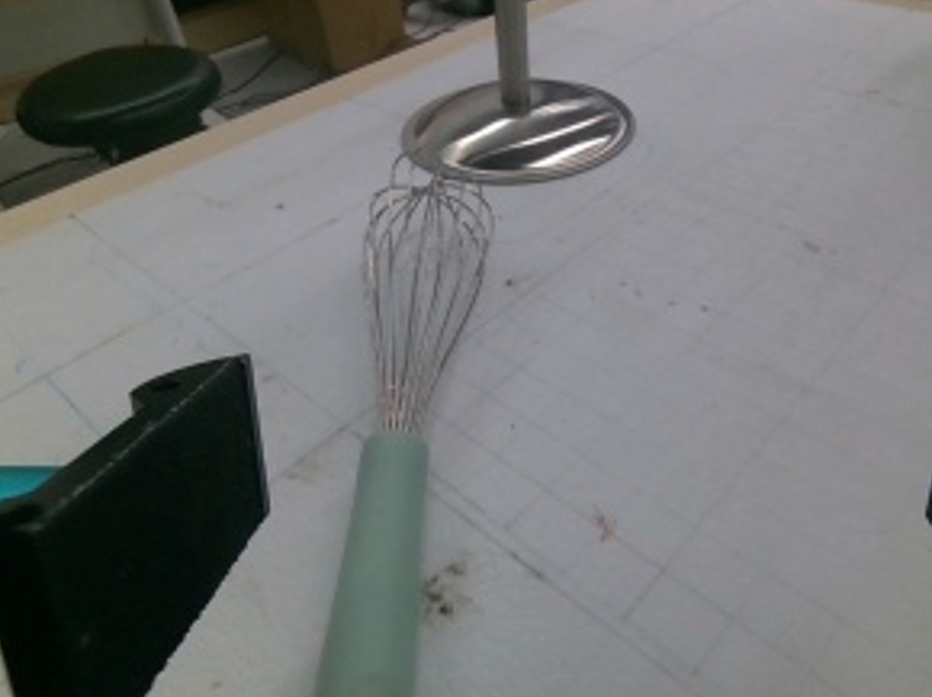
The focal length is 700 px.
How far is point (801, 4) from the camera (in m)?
0.610
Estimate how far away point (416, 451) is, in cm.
22.4
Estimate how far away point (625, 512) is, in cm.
23.1
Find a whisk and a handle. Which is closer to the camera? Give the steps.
Whisk: at (429, 229), depth: about 36.8 cm
Handle: at (364, 692), depth: about 17.2 cm
Compare the depths: 17.2 < 36.8
Closer to the camera: handle
